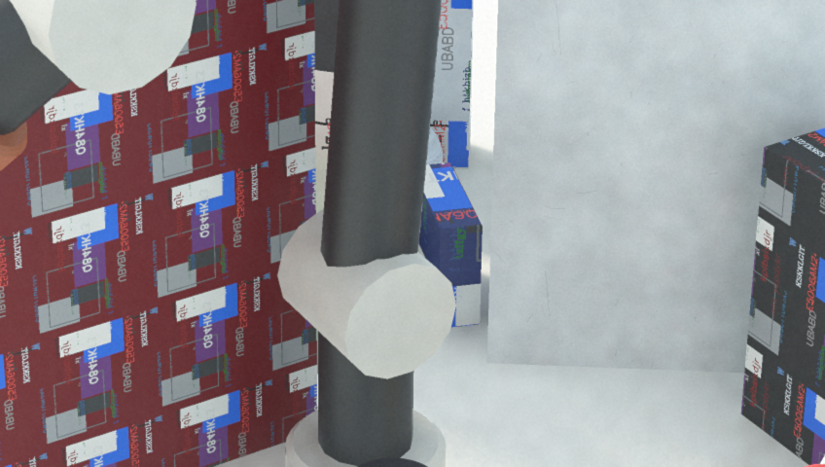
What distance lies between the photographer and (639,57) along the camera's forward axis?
4.906 ft

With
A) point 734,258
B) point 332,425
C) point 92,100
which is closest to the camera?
point 92,100

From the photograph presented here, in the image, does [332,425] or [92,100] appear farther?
[332,425]

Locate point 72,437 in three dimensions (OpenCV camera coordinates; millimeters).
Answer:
(-182, 109, 1438)

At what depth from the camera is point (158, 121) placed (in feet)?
4.52

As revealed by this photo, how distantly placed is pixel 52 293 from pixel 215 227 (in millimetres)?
97

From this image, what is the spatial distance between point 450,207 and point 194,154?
260 mm

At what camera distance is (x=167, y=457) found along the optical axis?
148.1 centimetres

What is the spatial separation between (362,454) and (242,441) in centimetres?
9.5

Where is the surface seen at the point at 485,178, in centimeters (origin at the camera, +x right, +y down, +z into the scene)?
(4.9, -3.7, 179.9)

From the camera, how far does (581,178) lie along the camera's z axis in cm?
153.5

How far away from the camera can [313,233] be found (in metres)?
1.42

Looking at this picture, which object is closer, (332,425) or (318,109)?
(332,425)

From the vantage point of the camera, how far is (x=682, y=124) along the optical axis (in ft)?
4.97

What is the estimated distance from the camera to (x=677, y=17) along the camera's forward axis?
4.861ft

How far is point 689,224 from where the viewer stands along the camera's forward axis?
60.86 inches

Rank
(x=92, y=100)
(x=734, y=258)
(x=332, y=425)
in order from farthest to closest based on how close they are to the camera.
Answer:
(x=734, y=258), (x=332, y=425), (x=92, y=100)

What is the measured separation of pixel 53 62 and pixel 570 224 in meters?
0.51

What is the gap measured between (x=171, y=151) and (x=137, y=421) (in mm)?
161

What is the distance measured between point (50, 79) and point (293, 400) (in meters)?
0.42

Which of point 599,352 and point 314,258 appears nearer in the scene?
point 314,258

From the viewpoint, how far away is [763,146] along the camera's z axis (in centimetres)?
151.9

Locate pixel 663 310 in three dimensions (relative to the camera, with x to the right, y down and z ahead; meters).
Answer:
(0.147, 0.045, 1.576)
